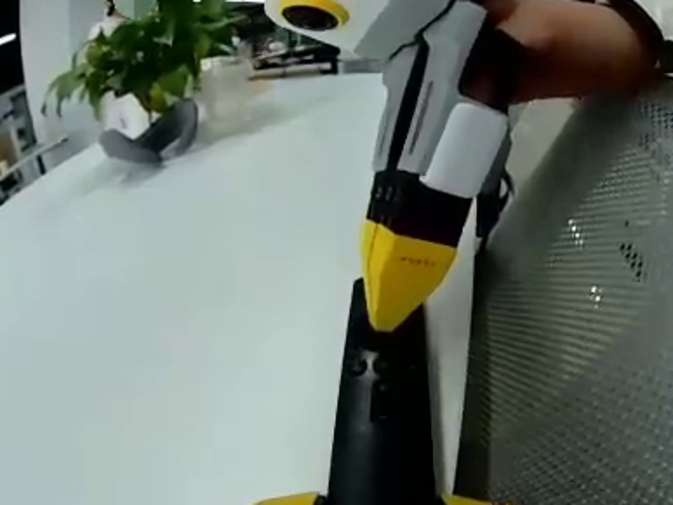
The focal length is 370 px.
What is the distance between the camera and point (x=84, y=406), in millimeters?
162

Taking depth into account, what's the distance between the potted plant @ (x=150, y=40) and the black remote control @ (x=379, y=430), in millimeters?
644

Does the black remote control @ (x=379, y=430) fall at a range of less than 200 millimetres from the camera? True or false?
true

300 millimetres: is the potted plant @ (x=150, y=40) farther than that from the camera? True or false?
true

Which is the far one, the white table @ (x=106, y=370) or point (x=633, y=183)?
white table @ (x=106, y=370)

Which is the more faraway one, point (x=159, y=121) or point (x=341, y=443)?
point (x=159, y=121)

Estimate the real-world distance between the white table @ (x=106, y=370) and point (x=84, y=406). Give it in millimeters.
28

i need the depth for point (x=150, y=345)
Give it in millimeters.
199

